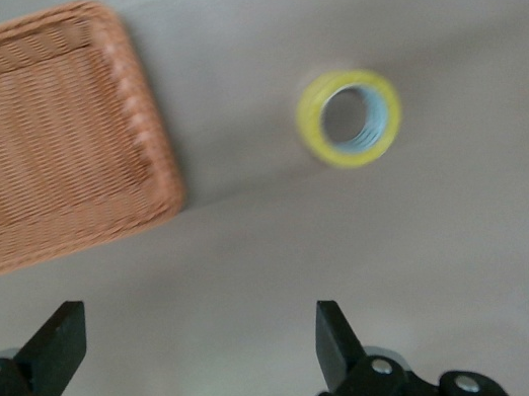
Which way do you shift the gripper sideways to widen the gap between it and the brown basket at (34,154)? Right
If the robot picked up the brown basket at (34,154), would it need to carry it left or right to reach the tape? Right
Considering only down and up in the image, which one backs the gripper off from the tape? Down
